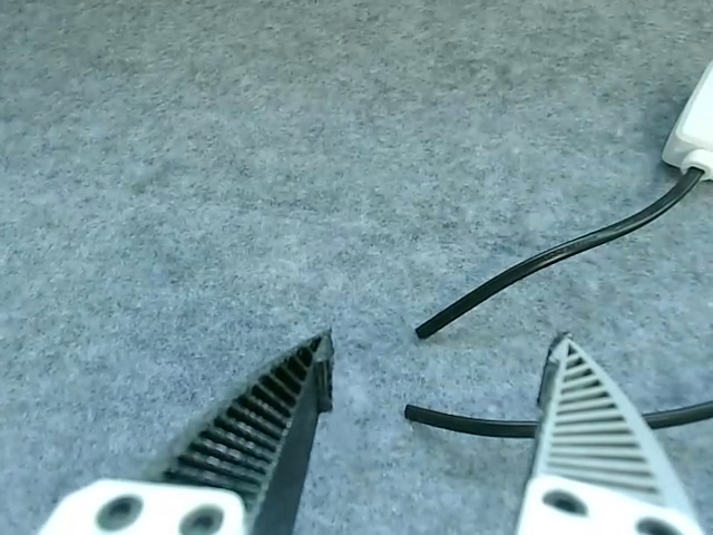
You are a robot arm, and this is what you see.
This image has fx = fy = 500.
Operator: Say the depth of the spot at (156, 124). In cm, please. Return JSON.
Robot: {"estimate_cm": 28}
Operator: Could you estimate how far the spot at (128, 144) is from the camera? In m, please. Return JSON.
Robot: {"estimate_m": 0.27}
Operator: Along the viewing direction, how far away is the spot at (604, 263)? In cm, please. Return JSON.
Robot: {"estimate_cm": 21}
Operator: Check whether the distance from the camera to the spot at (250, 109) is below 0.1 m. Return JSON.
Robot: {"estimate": false}
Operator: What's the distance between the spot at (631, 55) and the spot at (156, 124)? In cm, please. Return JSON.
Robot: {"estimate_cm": 26}
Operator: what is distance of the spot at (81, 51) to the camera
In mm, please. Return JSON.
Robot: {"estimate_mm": 324}
